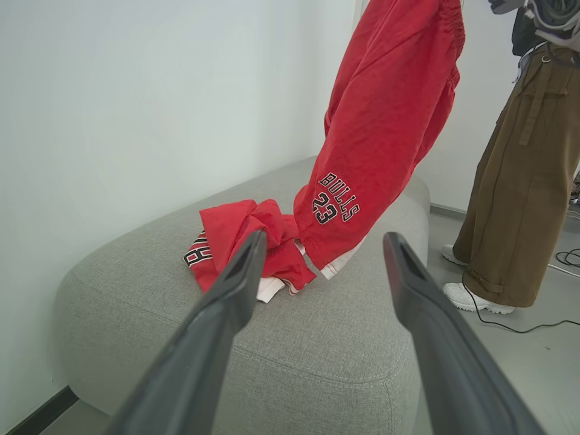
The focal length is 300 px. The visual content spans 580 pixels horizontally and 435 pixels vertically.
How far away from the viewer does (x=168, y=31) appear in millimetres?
579

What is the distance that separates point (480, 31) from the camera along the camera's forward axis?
3.808ft

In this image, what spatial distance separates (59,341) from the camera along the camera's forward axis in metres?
0.464

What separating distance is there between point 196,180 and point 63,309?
15.46 inches

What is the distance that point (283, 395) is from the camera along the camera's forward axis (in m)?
0.327

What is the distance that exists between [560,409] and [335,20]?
1.454 meters

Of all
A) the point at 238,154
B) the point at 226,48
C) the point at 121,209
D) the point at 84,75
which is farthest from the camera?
the point at 238,154

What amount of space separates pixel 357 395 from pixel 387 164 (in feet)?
0.863

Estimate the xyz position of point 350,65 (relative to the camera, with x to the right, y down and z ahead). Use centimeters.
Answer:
(6.6, -16.4, 31.6)

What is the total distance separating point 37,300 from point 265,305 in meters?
0.384

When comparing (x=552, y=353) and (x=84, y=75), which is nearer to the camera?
(x=84, y=75)

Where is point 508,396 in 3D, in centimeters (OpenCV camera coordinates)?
(4.9, 4.1, 5.8)

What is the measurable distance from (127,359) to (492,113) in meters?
1.541

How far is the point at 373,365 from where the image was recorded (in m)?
0.334

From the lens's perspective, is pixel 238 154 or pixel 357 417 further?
pixel 238 154

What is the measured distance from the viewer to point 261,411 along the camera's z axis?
0.336 metres

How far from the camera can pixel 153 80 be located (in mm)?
583

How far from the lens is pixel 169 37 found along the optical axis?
23.00 inches

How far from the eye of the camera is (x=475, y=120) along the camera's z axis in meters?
1.278

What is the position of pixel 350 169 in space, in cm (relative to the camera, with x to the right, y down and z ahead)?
(6.9, -5.4, 33.0)

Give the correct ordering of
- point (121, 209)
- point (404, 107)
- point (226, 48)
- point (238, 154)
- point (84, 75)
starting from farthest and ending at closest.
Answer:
point (238, 154)
point (226, 48)
point (121, 209)
point (84, 75)
point (404, 107)

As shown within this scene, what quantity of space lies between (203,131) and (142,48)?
213mm

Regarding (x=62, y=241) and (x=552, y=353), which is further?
(x=552, y=353)
